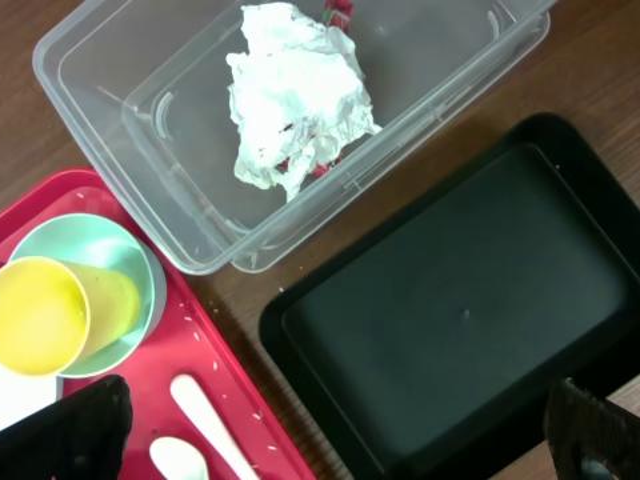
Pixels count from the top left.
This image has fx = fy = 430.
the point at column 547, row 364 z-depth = 32.6 cm
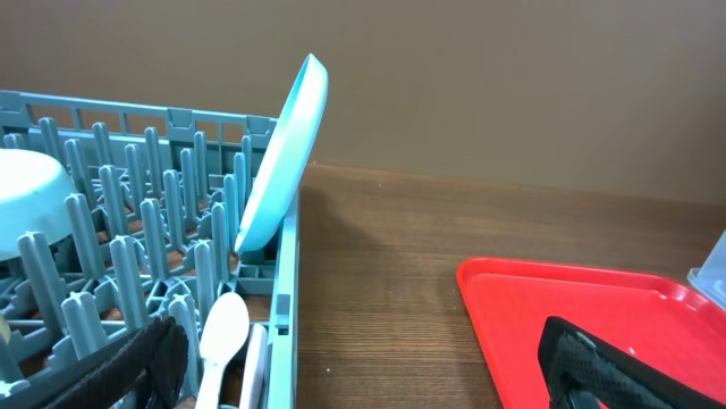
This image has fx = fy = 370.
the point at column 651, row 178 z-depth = 68.3 cm
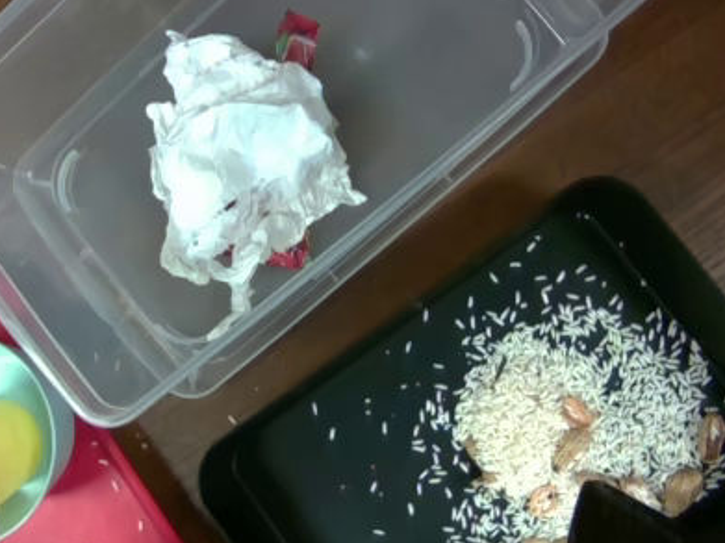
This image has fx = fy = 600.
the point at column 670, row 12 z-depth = 35.9 cm
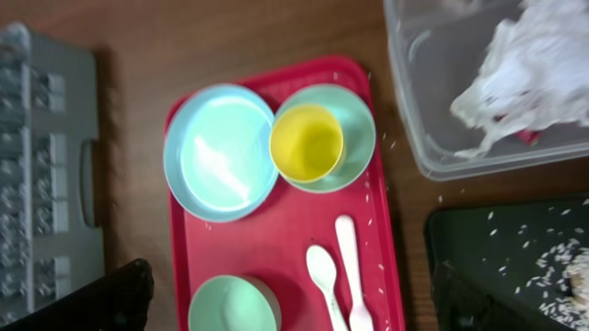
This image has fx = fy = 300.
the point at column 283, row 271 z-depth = 38.4 cm
